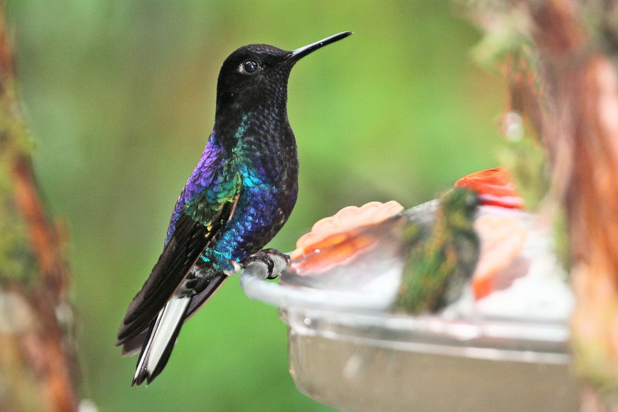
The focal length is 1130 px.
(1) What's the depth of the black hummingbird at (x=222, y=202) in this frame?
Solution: 29.3 cm from the camera.
